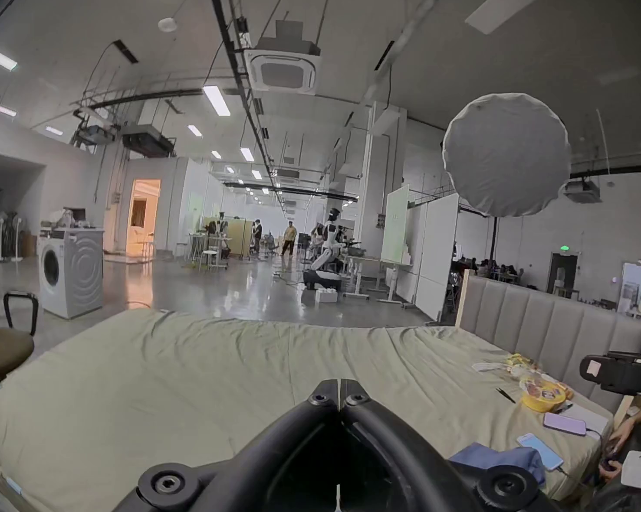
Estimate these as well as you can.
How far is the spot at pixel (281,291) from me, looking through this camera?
around 4.27 metres
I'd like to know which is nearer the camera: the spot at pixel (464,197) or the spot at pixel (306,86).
the spot at pixel (464,197)
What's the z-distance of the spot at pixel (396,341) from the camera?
around 1.11 metres
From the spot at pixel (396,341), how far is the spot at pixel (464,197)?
around 1.04 metres
